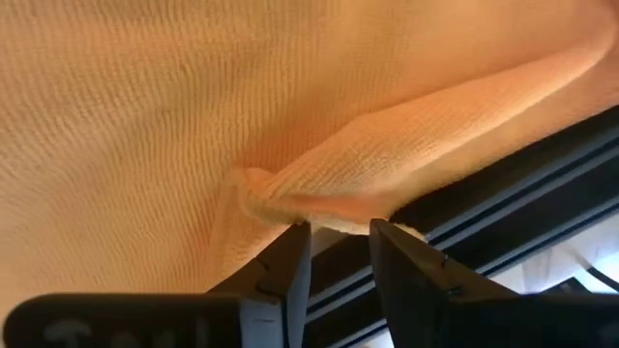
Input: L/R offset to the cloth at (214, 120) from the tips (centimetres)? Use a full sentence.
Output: Measured left/right from the fingertips, the cloth at (214, 120) sits 4.1 centimetres left.
